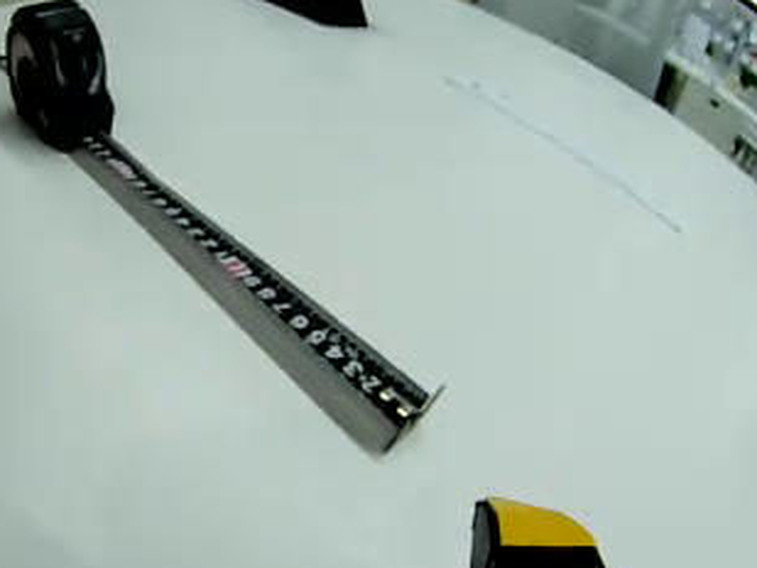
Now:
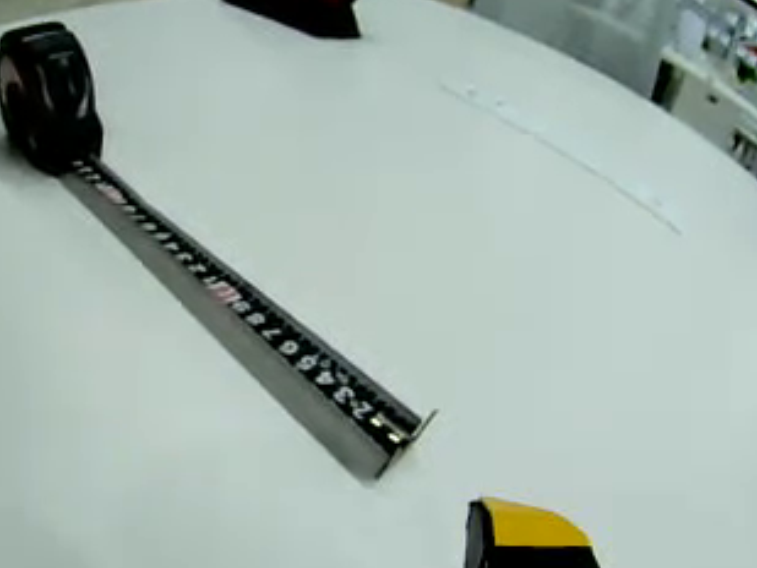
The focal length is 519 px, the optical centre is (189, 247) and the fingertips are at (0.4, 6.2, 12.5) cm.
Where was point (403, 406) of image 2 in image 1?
[411, 381]
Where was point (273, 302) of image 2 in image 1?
[283, 277]
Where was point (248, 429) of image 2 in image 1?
[255, 405]
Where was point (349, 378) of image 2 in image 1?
[358, 352]
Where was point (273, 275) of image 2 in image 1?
[282, 252]
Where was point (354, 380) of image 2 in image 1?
[363, 355]
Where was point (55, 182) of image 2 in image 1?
[65, 157]
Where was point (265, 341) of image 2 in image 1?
[276, 315]
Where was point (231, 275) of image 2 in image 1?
[241, 250]
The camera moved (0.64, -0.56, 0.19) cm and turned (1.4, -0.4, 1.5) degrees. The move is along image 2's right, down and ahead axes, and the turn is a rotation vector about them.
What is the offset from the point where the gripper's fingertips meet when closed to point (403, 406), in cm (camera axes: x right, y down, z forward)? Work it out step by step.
In image 1: (411, 381)
Lens distortion: too large to triangulate
Depth by eye ≈ 17.2 cm
Right of the camera ≈ 7.8 cm
Down from the camera ≈ 5.8 cm
Offset = (right, down, depth) - fingertips = (7.8, 5.8, 17.2) - (0.4, 6.2, 12.5) = (7.4, -0.4, 4.7) cm
Between the fingers? no
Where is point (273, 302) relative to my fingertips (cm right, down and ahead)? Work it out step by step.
In image 1: (283, 277)
Lens distortion: small
Corrected for the turn = (283, 277) rotated by (-1.4, 0.4, -1.5) degrees = (288, 287)
Shift in x = 288 - 273 = 15 px
Pixels from centre = 288 - 189 = 99 px
Depth = (focal length × move right - pixels from centre × move ahead) / shift = (519 × 0.64 - 99 × 0.19) / 15 = (332.16 - 18.81) / 15 = 313.35 / 15 = 20.9 cm
Right of the camera = (x - centre x) × depth / focal length = (273 - 189) × 20.9 / 519 = 3.4 cm
Down from the camera = (y - centre y) × depth / focal length = (302 - 247) × 20.9 / 519 = 2.2 cm
Offset = (right, down, depth) - fingertips = (3.4, 2.2, 20.9) - (0.4, 6.2, 12.5) = (3.0, -4.0, 8.4) cm
Between the fingers? no
